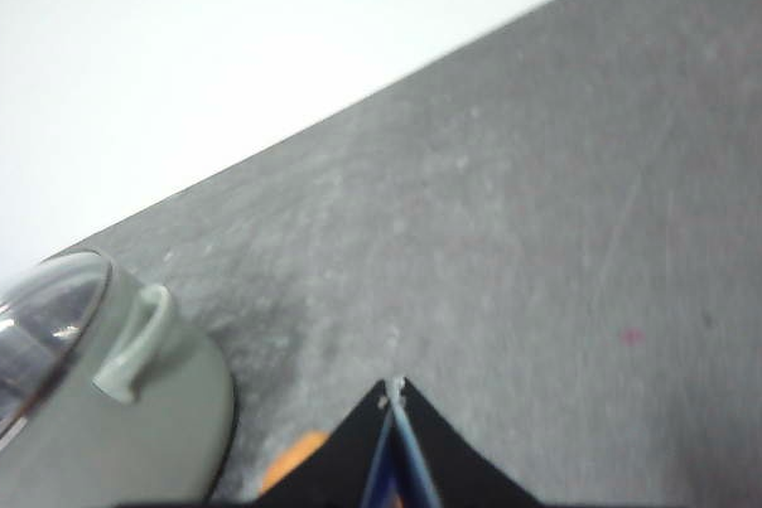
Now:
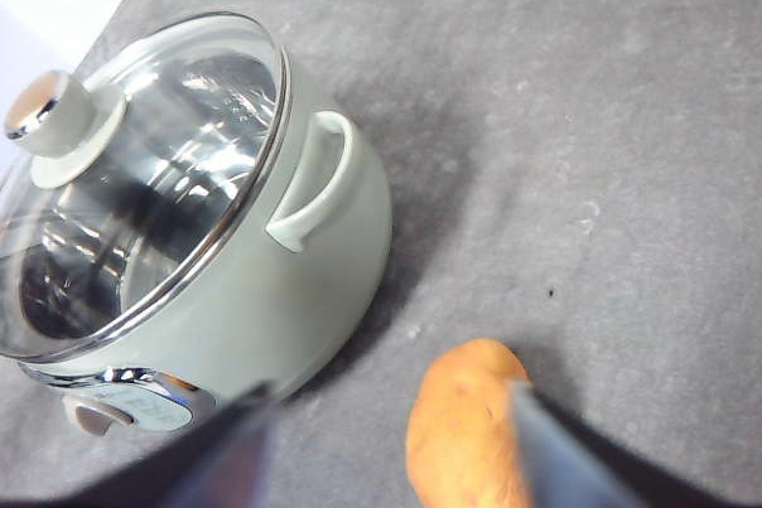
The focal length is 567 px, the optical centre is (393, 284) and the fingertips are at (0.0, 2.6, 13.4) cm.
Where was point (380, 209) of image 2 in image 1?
[217, 377]
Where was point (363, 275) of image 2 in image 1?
[207, 441]
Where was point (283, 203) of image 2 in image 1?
[109, 360]
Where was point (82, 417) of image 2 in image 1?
out of view
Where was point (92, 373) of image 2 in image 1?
out of view
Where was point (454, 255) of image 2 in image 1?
[293, 404]
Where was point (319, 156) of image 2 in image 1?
[142, 322]
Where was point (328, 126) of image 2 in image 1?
[149, 299]
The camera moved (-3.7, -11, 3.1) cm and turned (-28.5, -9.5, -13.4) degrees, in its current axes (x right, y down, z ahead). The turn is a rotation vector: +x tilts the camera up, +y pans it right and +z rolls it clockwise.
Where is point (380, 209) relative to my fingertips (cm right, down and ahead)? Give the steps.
Match in image 1: (217, 377)
Lens distortion: small
Corrected for the turn = (217, 377) rotated by (28.5, 9.5, 13.4) degrees = (327, 56)
Disparity in y = 56 - 209 = -153 px
Pixels from centre = 56 - 284 = -228 px
Depth = (focal length · move down - pixels from centre · move ahead) / disparity = (567 · (-11) - (-228) · 3.1) / (-153) = (-6237 - (-706.8)) / (-153) = -5530.2 / (-153) = 36.1 cm
Right of the camera = (x - centre x) · depth / focal length = (380 - 393) · 36.1 / 567 = -0.8 cm
Down from the camera = (y - centre y) · depth / focal length = (209 - 284) · 36.1 / 567 = -4.8 cm
Offset = (right, down, depth) - fingertips = (-0.8, -4.8, 36.1) - (0.0, 2.6, 13.4) = (-0.8, -7.4, 22.7) cm
Would the fingertips close on that exact spot? no
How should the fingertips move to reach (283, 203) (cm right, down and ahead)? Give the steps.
Match in image 1: (109, 360)
Lens distortion: small
Corrected for the turn = (109, 360) rotated by (28.5, 9.5, 13.4) degrees = (225, 14)
Disparity in y = 14 - 203 = -189 px
Pixels from centre = 14 - 284 = -270 px
Depth = (focal length · move down - pixels from centre · move ahead) / disparity = (567 · (-11) - (-270) · 3.1) / (-189) = (-6237 - (-837)) / (-189) = -5400 / (-189) = 28.6 cm
Right of the camera = (x - centre x) · depth / focal length = (283 - 393) · 28.6 / 567 = -5.5 cm
Down from the camera = (y - centre y) · depth / focal length = (203 - 284) · 28.6 / 567 = -4.1 cm
Offset = (right, down, depth) - fingertips = (-5.5, -4.1, 28.6) - (0.0, 2.6, 13.4) = (-5.5, -6.7, 15.2) cm
Would the fingertips close on that exact spot? no
